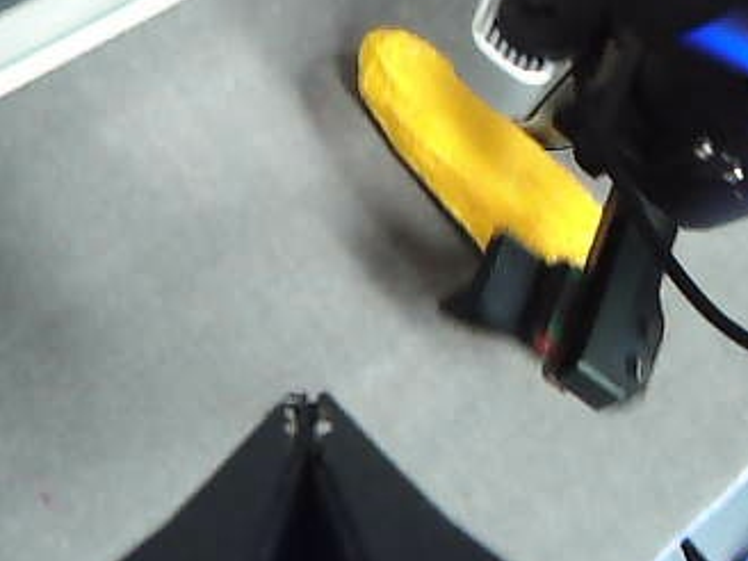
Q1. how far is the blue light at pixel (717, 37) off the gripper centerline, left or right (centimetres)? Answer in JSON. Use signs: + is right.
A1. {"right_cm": 8.4}

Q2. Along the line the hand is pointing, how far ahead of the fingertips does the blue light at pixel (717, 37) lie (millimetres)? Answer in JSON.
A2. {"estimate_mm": 110}

